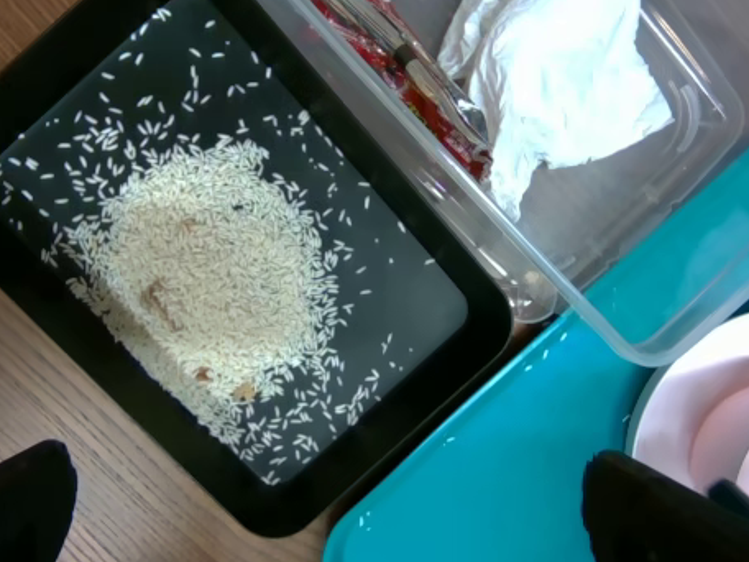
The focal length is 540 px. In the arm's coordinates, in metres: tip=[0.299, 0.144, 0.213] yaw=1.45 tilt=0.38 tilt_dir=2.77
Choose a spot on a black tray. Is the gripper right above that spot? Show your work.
Black tray: at (22, 99)
Going straight down, the gripper lands at: (292, 308)
Error right in the picture: about -0.140 m
Error up in the picture: about 0.110 m
Picture right, in the arm's axes = (cos(yaw), sin(yaw)) = (cos(1.45), sin(1.45)) = (0.121, 0.993)
Picture up, in the arm's axes = (-sin(yaw), cos(yaw)) = (-0.993, 0.121)
Move = error right * picture right + error up * picture up = -0.140 * (0.121, 0.993) + 0.110 * (-0.993, 0.121) = (-0.126, -0.126) m
Goal = tip + move = (0.299, 0.144) + (-0.126, -0.126) = (0.173, 0.018) m
Length of the move = sqrt((-0.126)^2 + (-0.126)^2) = 0.178 m
Lined up (within 0.02 m)? 0.178 >= 0.02, so no
